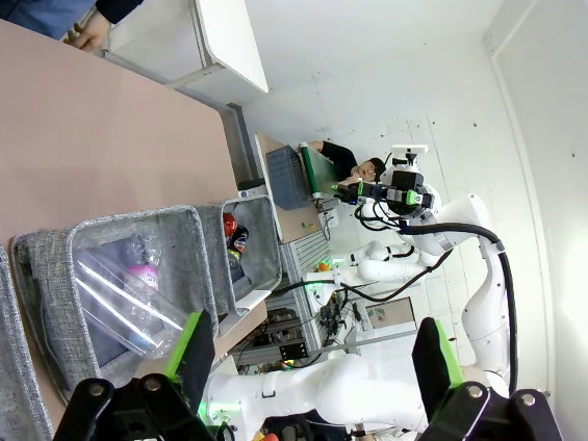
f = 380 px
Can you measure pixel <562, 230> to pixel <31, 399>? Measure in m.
~3.09 m
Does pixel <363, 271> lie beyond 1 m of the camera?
yes
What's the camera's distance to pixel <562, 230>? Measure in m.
~2.35 m
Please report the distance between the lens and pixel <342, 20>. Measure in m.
~2.47 m
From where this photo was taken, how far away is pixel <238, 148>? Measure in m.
~3.43 m
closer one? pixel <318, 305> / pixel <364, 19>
pixel <318, 305>
